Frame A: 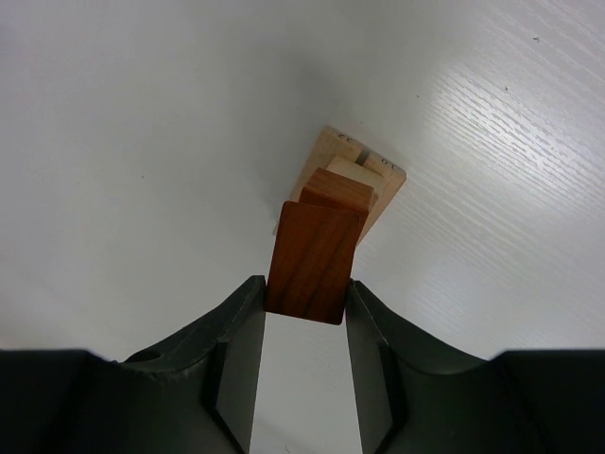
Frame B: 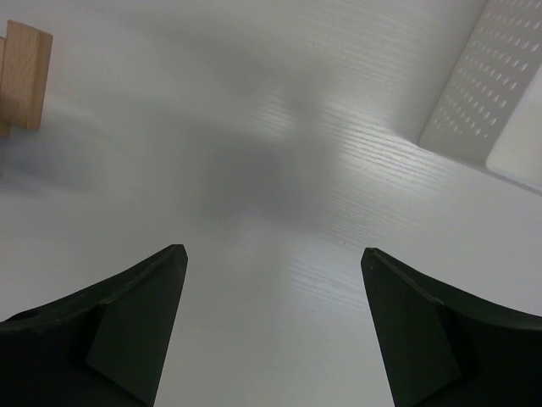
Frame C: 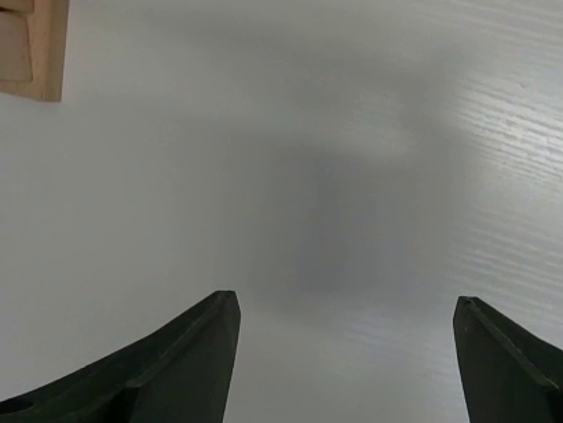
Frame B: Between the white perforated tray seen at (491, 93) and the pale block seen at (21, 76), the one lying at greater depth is the pale block.
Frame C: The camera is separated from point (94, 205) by 29.9 cm.
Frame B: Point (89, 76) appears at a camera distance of 25.8 cm.
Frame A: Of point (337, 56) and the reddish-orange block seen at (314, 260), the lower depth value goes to the reddish-orange block seen at (314, 260).
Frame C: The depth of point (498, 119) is 23.7 cm.
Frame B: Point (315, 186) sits 26.8 cm from the camera.
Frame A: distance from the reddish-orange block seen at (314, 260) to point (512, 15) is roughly 14.8 cm
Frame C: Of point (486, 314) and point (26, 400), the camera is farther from point (486, 314).
